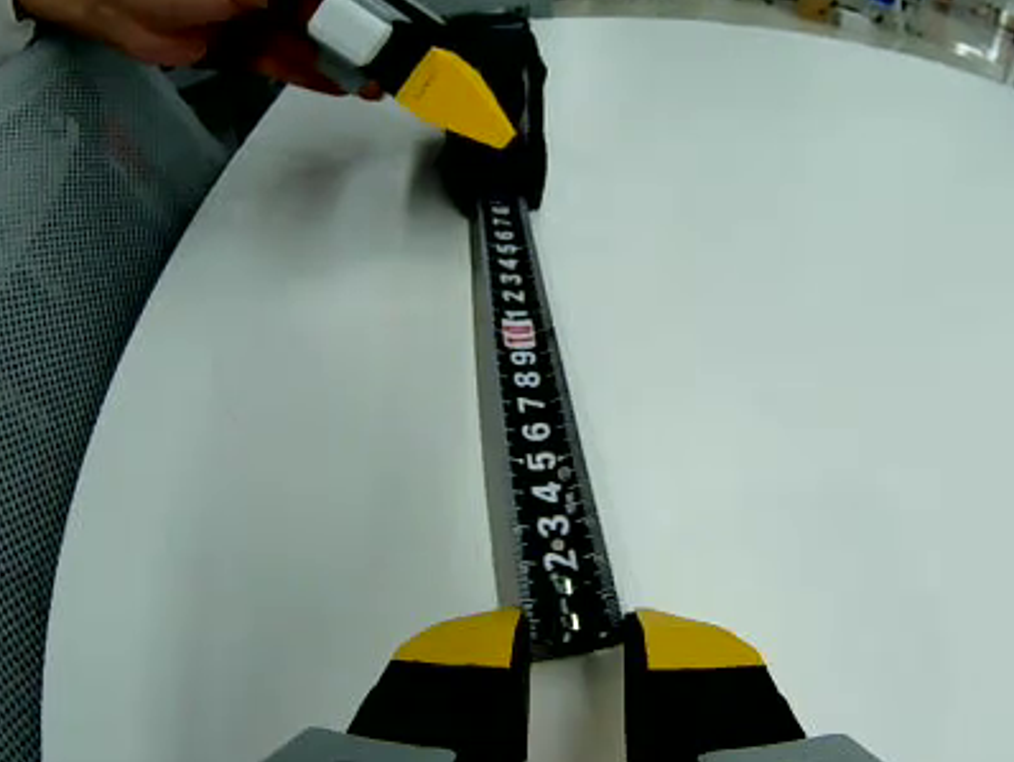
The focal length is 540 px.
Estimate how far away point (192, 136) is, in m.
0.28
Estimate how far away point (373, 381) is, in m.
0.18
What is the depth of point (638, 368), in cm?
18.9
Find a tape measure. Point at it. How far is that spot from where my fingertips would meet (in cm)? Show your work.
Where the fingertips would meet: pixel (596, 587), depth ≈ 12.5 cm
Tape measure: pixel (536, 472), depth ≈ 14.3 cm
Ahead = object depth - fingertip depth = 14.3 - 12.5 = 1.8 cm
Right of the fingertips ≈ -1.6 cm
Down from the fingertips ≈ -2.6 cm
Total distance = √(ahead² + right² + down²) = √(1.8² + (-1.6)² + (-2.6)²) = 3.5 cm
